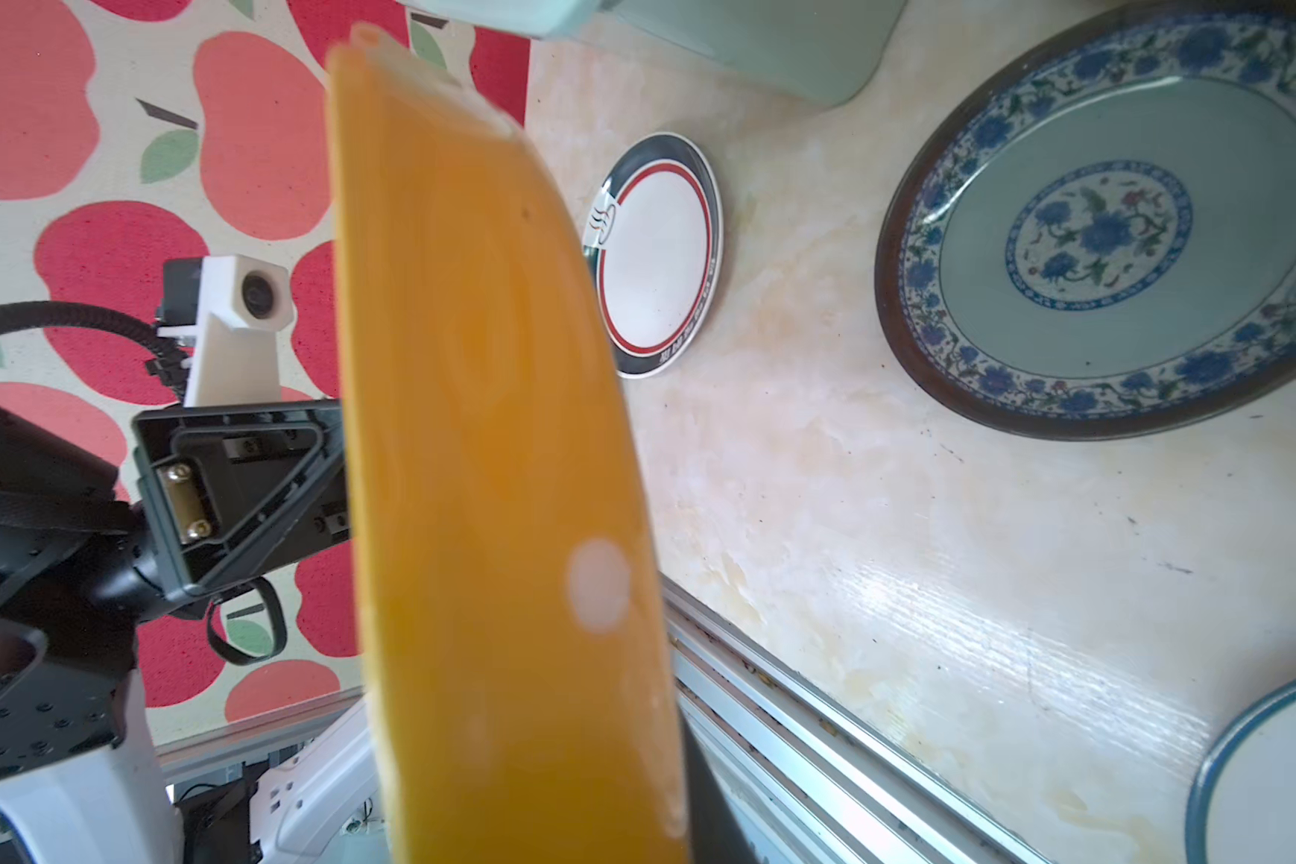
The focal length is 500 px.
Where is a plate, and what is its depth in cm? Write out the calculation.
Position in the image: (652, 240)
Edges: (629, 148), (686, 347)
Apparent size = √((686 − 629)² + (347 − 148)²) = 207 px
True size ≈ 17.2 cm
Distance from the camera = focal length × true size ÷ apparent size = 500 × 17.2 ÷ 207 = 41.5 cm
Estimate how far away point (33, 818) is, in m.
0.255
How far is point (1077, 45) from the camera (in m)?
0.196
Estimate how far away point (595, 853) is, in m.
0.052
